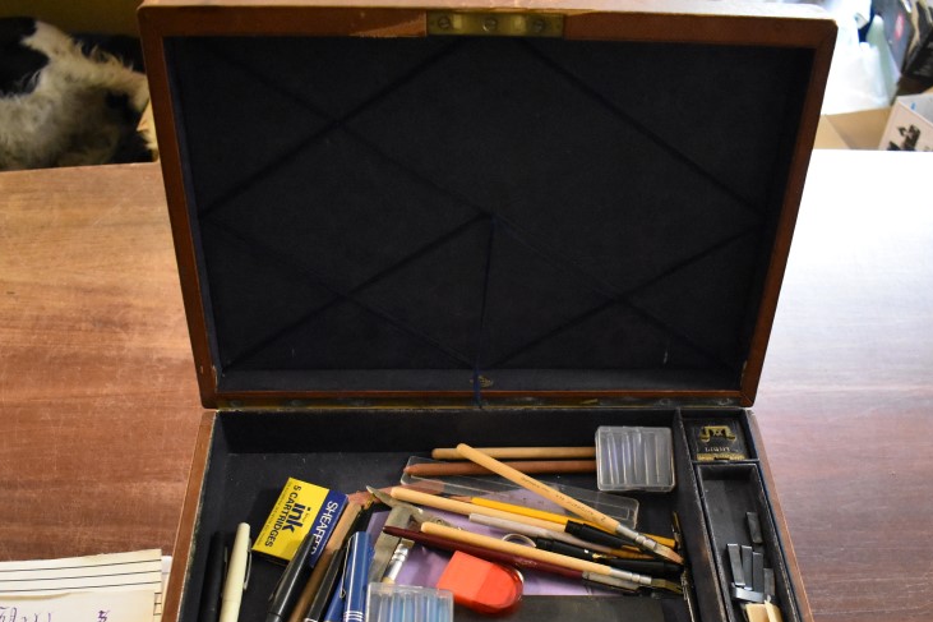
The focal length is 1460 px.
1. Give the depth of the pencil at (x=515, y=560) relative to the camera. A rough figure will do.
~32 inches
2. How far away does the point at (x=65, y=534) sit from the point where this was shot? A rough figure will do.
~35 inches
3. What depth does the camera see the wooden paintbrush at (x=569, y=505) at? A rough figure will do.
~33 inches
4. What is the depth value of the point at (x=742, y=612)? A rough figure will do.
~31 inches
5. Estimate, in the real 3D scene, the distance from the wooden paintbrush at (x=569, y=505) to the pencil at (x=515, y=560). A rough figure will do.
~2 inches
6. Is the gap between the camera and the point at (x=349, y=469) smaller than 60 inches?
yes
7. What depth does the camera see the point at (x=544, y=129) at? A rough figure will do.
~31 inches
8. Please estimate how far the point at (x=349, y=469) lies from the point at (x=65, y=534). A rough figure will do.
~7 inches
